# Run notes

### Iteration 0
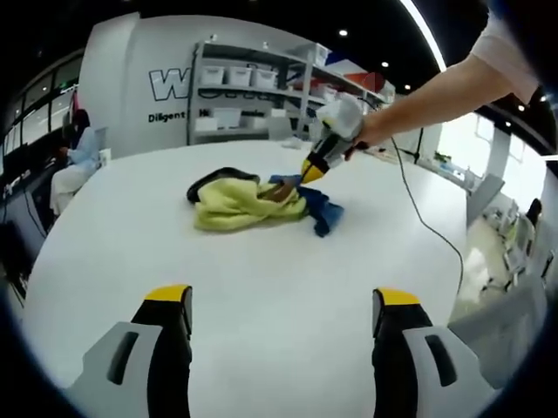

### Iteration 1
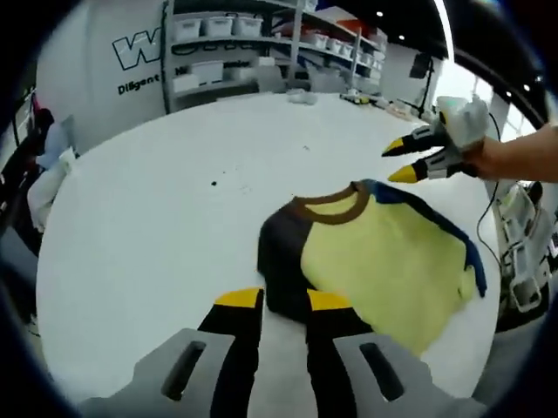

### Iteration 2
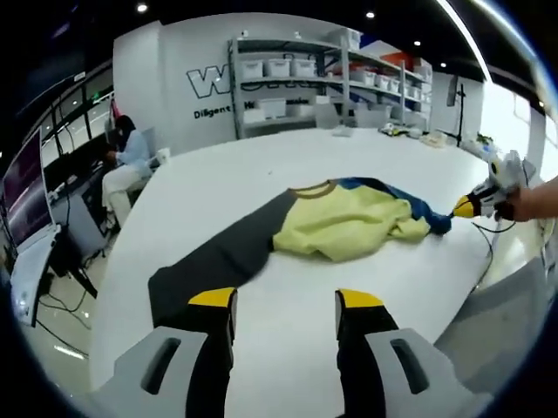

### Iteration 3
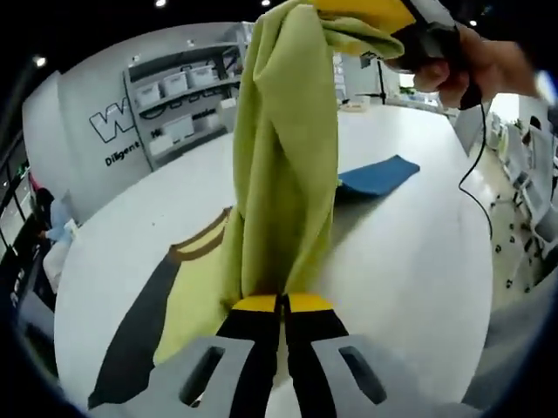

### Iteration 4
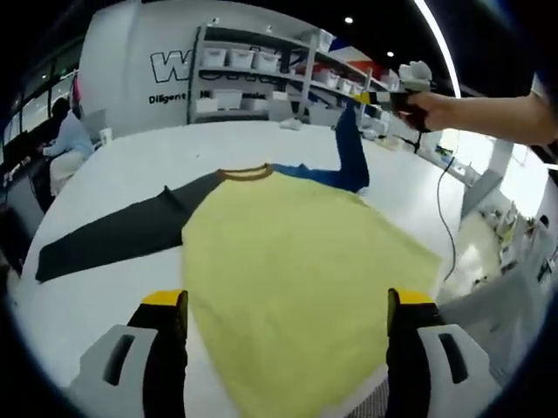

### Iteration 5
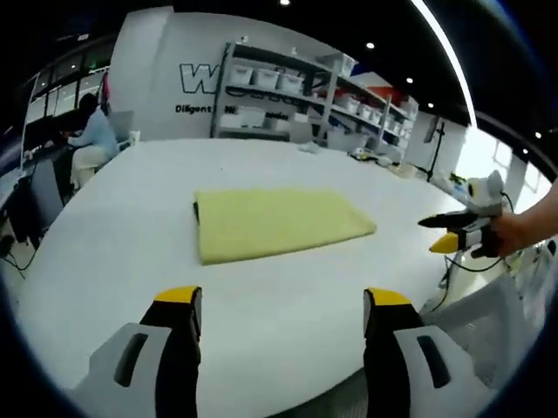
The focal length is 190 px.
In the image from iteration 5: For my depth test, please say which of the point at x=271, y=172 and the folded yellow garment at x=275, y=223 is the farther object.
The point at x=271, y=172.

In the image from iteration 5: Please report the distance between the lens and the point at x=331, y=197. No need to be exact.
~51 cm.

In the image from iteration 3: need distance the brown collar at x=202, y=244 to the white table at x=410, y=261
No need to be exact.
~29 cm.

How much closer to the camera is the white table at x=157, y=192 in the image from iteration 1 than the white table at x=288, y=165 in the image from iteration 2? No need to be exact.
37 cm.

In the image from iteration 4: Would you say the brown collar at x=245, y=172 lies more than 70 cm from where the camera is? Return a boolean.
False

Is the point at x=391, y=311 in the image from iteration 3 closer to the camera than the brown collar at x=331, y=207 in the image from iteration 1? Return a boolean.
True

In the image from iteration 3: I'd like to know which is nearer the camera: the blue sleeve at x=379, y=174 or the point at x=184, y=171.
The blue sleeve at x=379, y=174.

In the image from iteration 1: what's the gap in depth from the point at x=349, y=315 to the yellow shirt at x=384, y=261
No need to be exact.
~12 cm.

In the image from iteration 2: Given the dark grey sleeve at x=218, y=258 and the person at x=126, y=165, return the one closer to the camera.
The dark grey sleeve.

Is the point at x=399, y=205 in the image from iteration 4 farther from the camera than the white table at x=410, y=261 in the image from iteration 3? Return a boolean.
True

